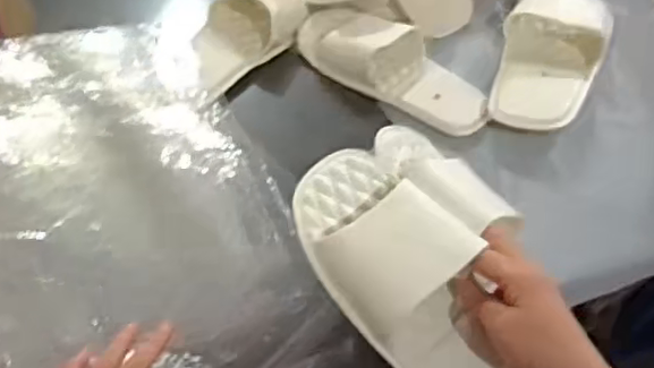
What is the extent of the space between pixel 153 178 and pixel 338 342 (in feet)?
0.787

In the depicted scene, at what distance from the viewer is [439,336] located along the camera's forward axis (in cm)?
52.9

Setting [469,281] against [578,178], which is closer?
[469,281]

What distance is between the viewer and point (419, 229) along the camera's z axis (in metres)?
0.533

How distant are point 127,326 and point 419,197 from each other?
0.854ft

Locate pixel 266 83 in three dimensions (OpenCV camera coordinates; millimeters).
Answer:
(-67, -109, 742)

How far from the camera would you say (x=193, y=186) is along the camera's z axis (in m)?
0.640

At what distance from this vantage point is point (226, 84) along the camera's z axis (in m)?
0.720

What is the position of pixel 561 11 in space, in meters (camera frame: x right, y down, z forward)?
(0.256, -0.188, 0.793)

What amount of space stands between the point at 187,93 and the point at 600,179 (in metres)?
0.422

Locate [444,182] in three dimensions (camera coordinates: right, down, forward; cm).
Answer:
(10.0, 0.0, 59.4)

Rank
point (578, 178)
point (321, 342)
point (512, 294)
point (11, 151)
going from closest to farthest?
point (512, 294)
point (321, 342)
point (11, 151)
point (578, 178)

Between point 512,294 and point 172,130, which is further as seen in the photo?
point 172,130

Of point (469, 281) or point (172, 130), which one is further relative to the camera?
point (172, 130)

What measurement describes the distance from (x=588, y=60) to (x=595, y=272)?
24.9 centimetres

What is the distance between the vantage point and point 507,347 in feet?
1.622

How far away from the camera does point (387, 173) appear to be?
579 millimetres

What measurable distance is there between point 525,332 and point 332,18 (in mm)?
438

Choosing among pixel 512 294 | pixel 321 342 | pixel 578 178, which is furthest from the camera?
pixel 578 178

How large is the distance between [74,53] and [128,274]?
26.5cm

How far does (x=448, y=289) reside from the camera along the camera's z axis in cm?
54.2

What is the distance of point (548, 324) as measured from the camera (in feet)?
1.596

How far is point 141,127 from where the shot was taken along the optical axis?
0.669 meters
